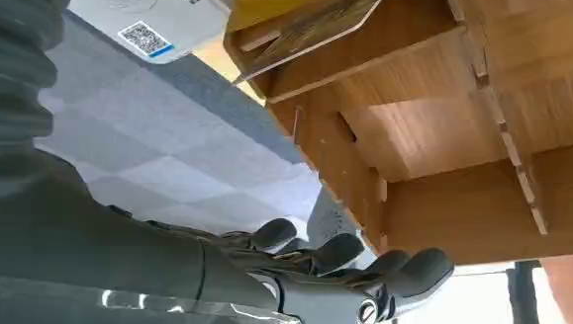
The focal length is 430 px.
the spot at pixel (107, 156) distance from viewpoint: 227.0 centimetres
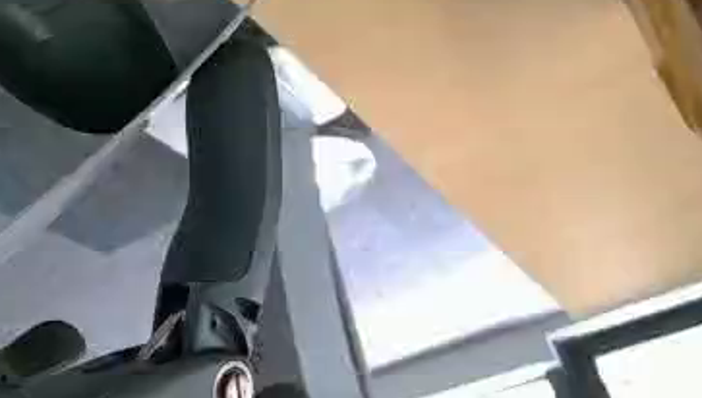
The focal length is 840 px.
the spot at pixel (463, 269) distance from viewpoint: 263.3 centimetres
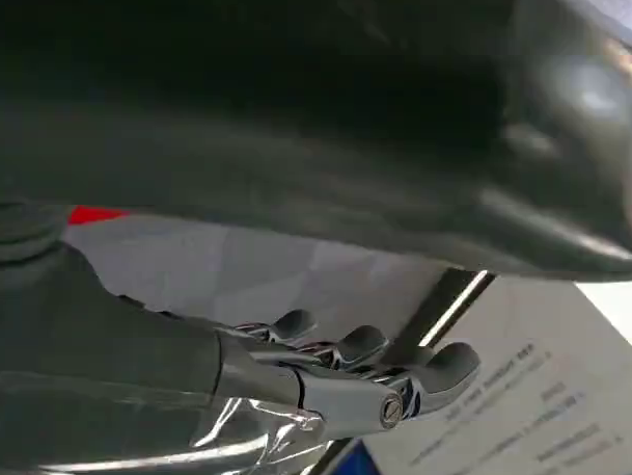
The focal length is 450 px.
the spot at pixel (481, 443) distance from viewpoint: 309.4 centimetres
